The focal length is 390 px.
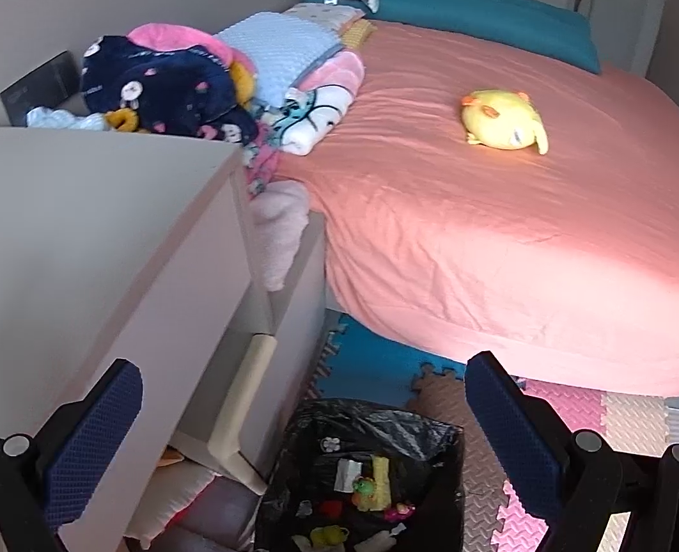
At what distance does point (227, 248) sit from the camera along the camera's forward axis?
0.370m

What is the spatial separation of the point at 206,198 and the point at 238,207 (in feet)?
0.208

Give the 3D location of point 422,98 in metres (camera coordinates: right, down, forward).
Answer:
(0.235, -0.477, 0.978)

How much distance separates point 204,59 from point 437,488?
2.868 ft

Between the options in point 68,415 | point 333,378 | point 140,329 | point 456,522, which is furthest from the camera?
point 333,378

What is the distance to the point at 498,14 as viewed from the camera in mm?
1350

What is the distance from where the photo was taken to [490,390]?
0.097 metres

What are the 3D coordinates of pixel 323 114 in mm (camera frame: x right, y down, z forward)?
(-31, -348, 800)

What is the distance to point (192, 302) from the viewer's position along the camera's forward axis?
323 millimetres

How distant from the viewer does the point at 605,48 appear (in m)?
2.779

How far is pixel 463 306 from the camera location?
80.4cm

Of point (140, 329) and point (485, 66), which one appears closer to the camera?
point (140, 329)

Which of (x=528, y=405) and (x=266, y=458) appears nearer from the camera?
(x=528, y=405)

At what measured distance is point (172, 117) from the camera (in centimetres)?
49.9

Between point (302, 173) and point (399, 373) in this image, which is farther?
point (399, 373)

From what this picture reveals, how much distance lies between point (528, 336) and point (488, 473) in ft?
1.119

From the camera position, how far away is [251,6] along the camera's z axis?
1109 mm

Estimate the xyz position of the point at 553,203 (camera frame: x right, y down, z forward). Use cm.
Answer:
(45.1, -14.2, 72.6)

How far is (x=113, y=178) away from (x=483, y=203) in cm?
64.1

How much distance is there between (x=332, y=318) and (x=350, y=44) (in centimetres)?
91.1

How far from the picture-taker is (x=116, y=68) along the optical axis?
512mm

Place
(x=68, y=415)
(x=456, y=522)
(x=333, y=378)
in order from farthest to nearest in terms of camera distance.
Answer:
(x=333, y=378) → (x=456, y=522) → (x=68, y=415)

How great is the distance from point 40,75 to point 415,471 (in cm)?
105.4
